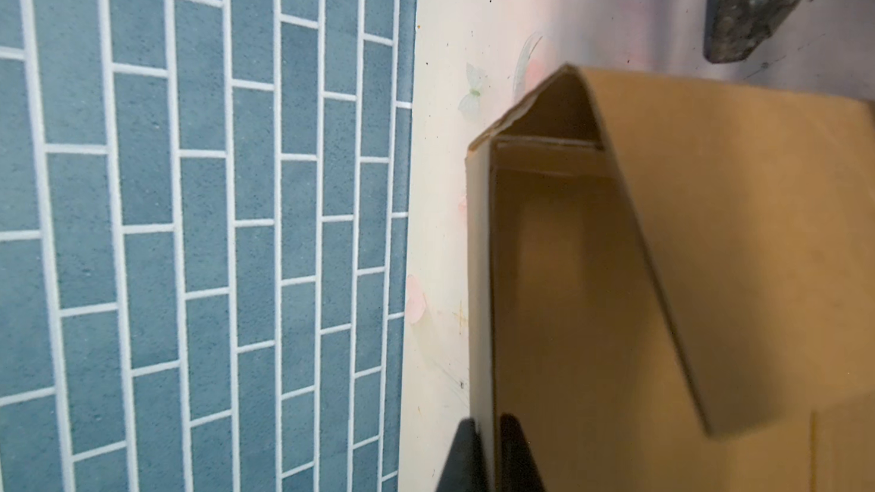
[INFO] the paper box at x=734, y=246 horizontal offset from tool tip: right: 4 cm
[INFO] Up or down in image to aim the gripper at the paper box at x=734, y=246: up
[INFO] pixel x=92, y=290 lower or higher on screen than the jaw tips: higher
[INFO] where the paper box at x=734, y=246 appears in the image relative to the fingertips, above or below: above
